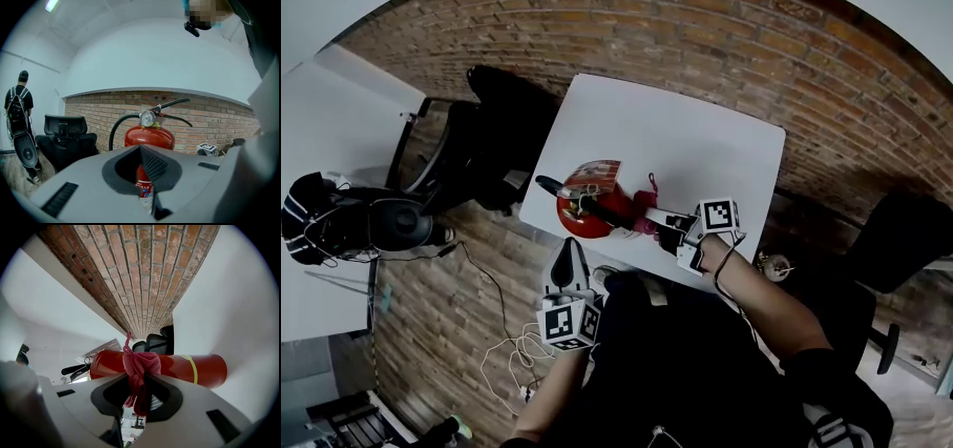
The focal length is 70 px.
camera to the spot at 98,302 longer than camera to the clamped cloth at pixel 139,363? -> yes
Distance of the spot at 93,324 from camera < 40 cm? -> no
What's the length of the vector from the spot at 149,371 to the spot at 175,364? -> Roughly 7.3 cm in a straight line.
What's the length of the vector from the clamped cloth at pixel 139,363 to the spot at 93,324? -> approx 88.0 cm
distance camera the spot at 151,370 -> About 10.4 cm from the camera.
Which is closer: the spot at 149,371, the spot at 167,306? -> Pretty sure it's the spot at 149,371.
